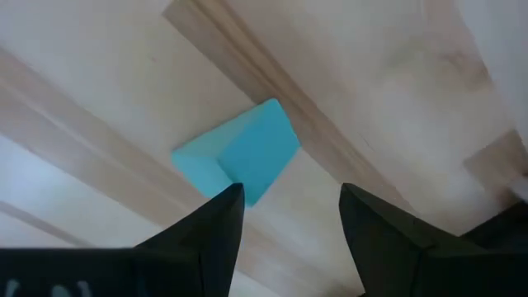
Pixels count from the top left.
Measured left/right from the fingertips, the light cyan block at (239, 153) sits 0.022 m to the left.
